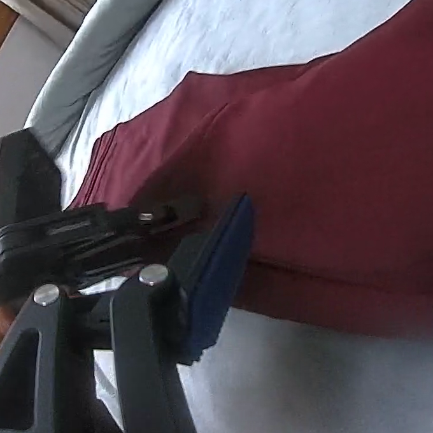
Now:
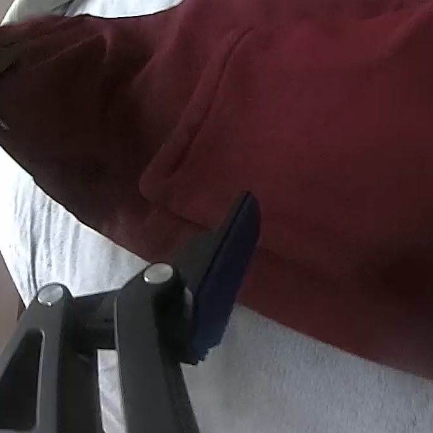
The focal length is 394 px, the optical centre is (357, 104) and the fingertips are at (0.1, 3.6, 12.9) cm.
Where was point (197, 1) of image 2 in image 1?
[181, 92]
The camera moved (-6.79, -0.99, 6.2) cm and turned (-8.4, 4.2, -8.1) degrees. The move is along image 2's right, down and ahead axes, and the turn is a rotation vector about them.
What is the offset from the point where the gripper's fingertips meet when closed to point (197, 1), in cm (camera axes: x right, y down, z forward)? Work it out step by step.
In image 1: (181, 92)
Lens distortion: too large to triangulate
Estimated depth ≈ 24.7 cm
Right of the camera ≈ -11.0 cm
Down from the camera ≈ -7.1 cm
Offset = (right, down, depth) - fingertips = (-11.0, -7.1, 24.7) - (0.1, 3.6, 12.9) = (-11.1, -10.7, 11.8) cm
Would the fingertips close on that exact spot? no
